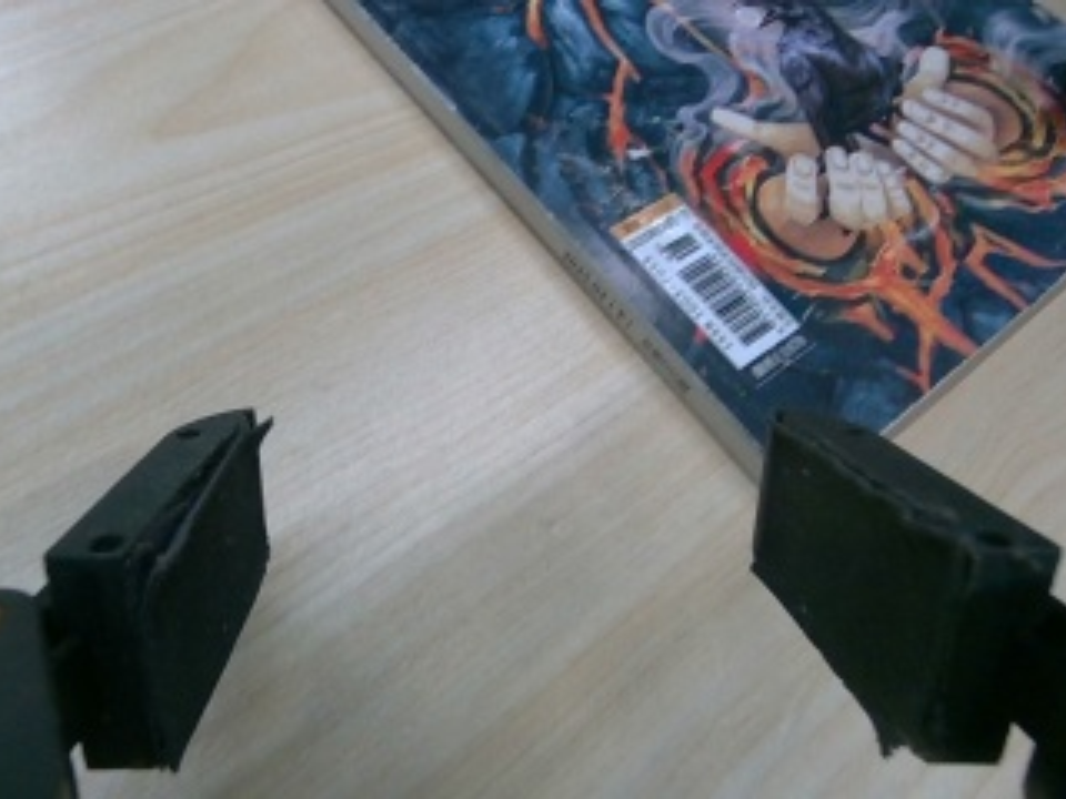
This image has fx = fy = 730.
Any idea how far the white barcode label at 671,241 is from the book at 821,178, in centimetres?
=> Roughly 4.8 cm.
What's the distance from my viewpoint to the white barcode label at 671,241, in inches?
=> Roughly 6.0 in.
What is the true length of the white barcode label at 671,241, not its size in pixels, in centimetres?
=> Roughly 3.9 cm.
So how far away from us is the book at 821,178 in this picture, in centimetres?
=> Roughly 16.9 cm.
